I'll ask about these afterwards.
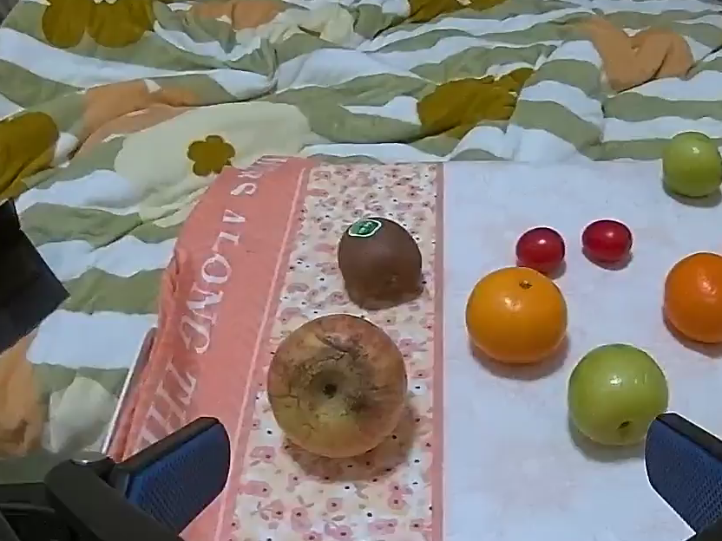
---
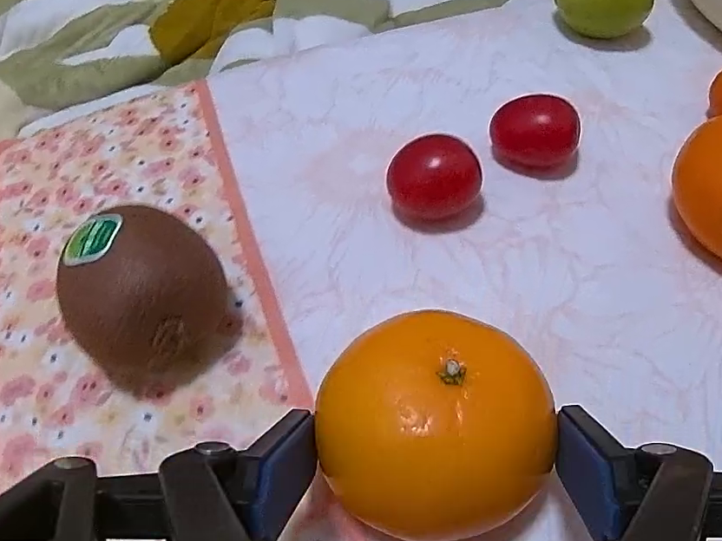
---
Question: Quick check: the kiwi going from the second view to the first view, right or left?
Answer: Right.

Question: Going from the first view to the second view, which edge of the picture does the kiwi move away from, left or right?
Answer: Right.

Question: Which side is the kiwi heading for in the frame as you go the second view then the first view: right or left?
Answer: Right.

